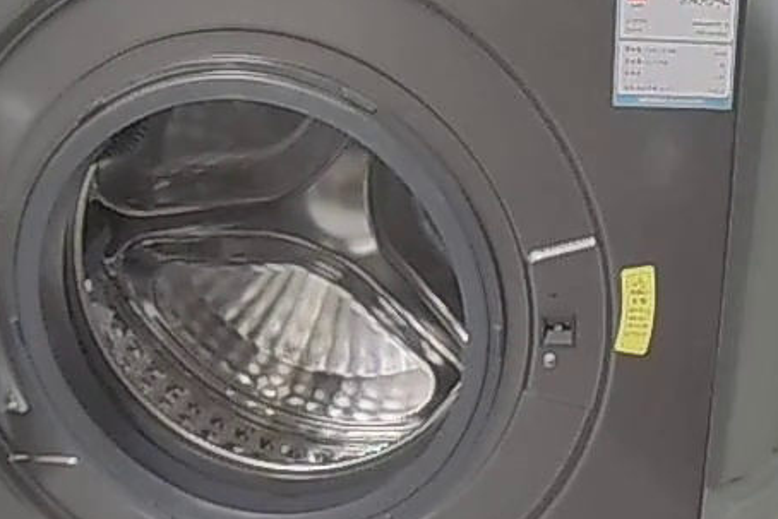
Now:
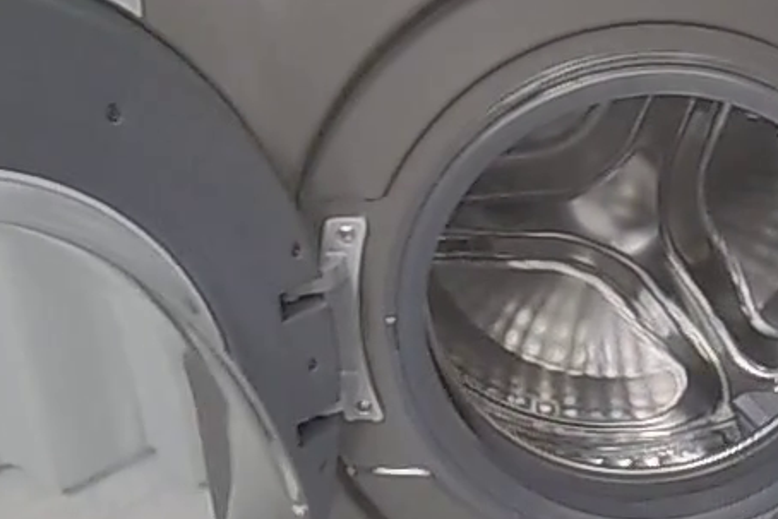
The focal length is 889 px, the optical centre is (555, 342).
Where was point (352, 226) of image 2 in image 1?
out of view
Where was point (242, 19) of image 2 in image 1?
out of view
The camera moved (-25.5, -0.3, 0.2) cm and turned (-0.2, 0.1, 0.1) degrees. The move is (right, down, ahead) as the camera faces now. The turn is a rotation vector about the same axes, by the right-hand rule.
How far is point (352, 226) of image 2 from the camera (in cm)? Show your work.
In image 1: out of view, so can't triangulate
Estimated depth ≈ 51.0 cm
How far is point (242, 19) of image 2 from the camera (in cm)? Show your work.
In image 1: out of view, so can't triangulate
Estimated depth ≈ 45.5 cm
